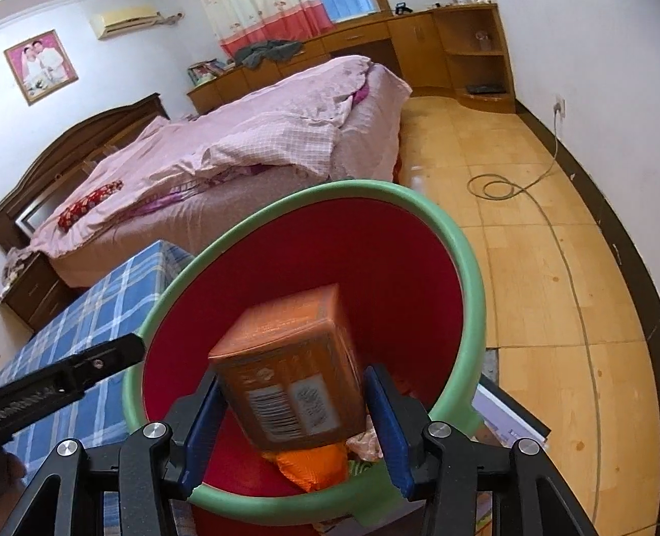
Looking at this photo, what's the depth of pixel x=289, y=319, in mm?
100 mm.
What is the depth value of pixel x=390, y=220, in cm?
Maybe 22.9 cm.
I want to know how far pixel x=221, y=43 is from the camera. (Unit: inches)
Around 106.6 in.
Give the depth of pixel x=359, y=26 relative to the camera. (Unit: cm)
Roughly 218.7 cm from the viewpoint.
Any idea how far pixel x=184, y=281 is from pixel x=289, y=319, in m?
Straight line: 0.190 m.
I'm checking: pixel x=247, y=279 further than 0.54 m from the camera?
nope
